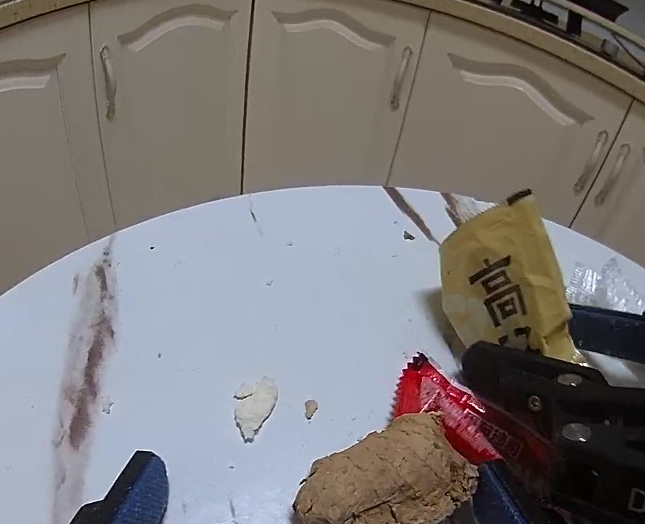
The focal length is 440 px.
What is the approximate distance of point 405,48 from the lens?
84.0 cm

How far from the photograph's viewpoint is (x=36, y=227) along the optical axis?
0.689 metres

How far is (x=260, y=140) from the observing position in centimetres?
113.8

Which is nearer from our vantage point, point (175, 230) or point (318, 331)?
point (318, 331)

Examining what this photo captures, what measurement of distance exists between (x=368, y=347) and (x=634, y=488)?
0.111 meters

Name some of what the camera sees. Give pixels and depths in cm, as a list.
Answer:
- brown crumpled wad (388, 502): 11.0 cm
- pale scrap (257, 406): 14.4 cm

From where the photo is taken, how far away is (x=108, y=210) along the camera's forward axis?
841mm

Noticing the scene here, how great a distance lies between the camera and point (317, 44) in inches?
36.46

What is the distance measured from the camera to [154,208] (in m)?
0.968

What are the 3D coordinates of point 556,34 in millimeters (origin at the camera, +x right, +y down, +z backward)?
(431, -455, -705)

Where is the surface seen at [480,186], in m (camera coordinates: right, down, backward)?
(0.326, -0.167, -0.914)

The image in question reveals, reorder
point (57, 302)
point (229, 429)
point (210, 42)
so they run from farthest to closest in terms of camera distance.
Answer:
point (210, 42) > point (57, 302) > point (229, 429)

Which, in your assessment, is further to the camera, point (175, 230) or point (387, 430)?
point (175, 230)

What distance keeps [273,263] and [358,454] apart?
0.103 metres

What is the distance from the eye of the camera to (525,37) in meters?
0.700

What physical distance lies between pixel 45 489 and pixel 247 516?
6.7 cm

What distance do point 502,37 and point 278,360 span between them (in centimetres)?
81.1

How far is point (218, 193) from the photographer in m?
1.172
